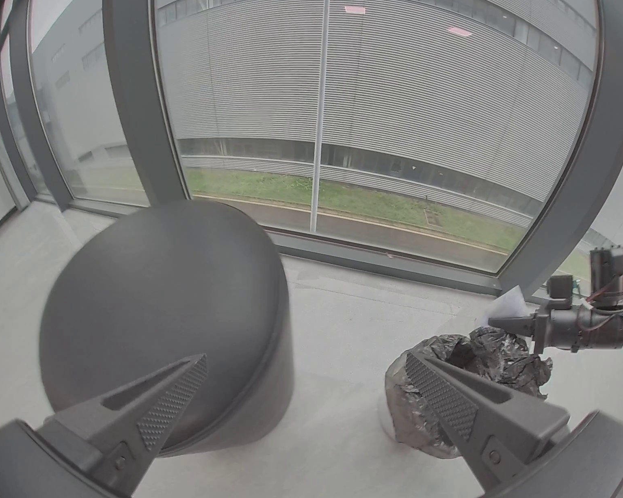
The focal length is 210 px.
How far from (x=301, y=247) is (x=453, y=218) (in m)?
0.56

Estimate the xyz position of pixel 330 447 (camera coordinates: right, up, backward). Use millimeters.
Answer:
(49, -469, -384)

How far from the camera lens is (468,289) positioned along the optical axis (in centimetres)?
73.2

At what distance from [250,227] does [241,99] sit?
1.759 ft

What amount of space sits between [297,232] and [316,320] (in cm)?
36.5

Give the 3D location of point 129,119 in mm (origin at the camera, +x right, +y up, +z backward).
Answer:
(-579, 419, -472)

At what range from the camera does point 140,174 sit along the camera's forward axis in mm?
613

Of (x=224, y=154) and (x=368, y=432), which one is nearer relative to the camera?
(x=368, y=432)

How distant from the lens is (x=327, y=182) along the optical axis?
0.68 metres

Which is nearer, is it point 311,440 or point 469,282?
point 311,440

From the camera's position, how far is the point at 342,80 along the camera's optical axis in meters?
0.46

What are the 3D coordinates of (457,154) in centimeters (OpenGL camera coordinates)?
(42.3, 27.2, -51.1)

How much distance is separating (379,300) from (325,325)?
21.3cm

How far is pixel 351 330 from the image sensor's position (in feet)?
2.03

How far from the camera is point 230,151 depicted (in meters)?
0.67

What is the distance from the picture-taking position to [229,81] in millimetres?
505

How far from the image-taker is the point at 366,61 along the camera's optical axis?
41.6cm

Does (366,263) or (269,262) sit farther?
(366,263)

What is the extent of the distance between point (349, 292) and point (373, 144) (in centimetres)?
48.2

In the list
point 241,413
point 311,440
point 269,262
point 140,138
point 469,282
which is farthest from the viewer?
point 469,282

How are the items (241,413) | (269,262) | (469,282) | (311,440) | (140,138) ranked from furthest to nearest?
(469,282) → (140,138) → (311,440) → (269,262) → (241,413)

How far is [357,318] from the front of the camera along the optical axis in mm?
650

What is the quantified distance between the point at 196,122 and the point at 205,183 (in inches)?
9.66
